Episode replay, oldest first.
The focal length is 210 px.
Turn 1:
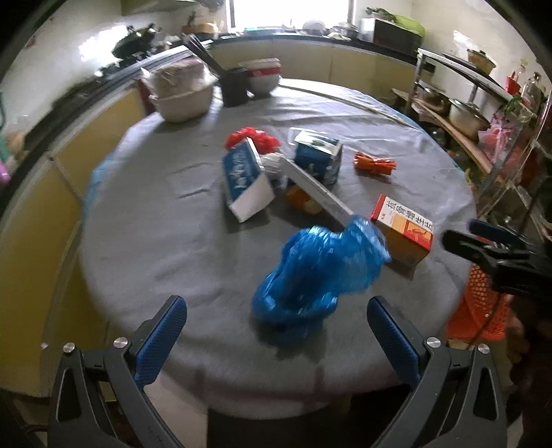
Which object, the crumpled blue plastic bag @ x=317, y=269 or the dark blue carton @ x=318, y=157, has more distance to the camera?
The dark blue carton.
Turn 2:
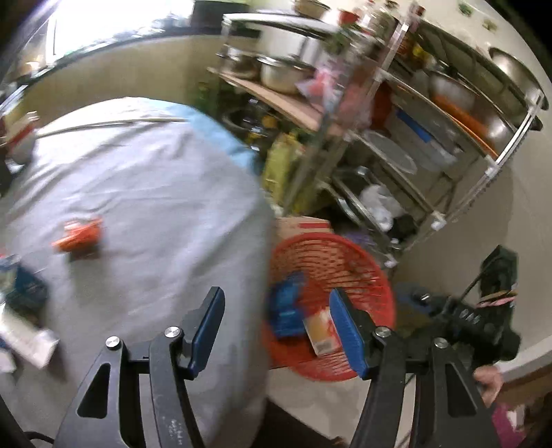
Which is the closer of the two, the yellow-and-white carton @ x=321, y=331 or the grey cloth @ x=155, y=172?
The grey cloth.
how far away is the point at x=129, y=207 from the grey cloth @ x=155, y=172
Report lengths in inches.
2.9in.
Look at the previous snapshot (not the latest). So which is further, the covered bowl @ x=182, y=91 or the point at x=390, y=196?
The covered bowl @ x=182, y=91.
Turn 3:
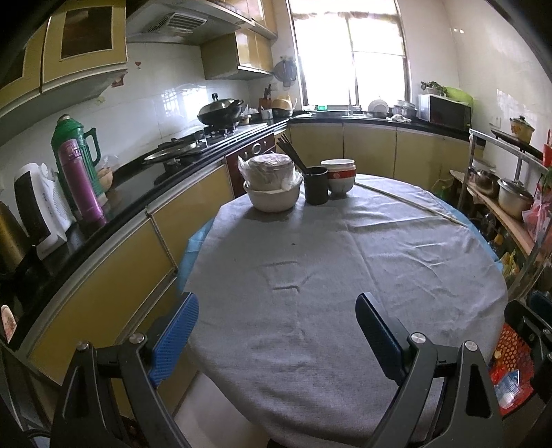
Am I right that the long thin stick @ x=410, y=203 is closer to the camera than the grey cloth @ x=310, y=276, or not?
No.
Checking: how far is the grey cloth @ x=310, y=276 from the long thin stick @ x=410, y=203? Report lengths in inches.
18.3in.
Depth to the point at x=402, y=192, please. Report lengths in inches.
26.2in.
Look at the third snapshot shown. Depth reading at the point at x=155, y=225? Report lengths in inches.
21.3in.
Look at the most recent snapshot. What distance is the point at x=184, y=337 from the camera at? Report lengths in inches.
3.6in.
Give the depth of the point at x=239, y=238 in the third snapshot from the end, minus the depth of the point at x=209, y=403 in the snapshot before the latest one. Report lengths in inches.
4.1in.
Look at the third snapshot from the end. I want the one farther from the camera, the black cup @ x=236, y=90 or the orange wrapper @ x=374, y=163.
The black cup.
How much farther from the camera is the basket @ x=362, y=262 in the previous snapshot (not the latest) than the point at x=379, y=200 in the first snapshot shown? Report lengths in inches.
5.6in.
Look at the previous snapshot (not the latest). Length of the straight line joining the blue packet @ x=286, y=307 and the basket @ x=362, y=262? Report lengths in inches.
6.3in.
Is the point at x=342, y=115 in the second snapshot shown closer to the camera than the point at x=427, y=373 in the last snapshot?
No.
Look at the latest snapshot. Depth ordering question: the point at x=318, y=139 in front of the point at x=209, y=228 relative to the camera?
No.
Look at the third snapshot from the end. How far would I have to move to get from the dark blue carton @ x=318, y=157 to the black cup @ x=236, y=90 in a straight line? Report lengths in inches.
15.0in.
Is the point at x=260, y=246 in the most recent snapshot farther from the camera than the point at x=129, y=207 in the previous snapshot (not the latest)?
Yes.
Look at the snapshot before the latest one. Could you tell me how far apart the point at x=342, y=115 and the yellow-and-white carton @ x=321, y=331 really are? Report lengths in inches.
20.0in.
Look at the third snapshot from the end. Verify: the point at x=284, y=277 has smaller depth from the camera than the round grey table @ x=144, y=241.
Yes.
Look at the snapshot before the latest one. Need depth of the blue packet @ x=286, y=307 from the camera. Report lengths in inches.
13.7in.
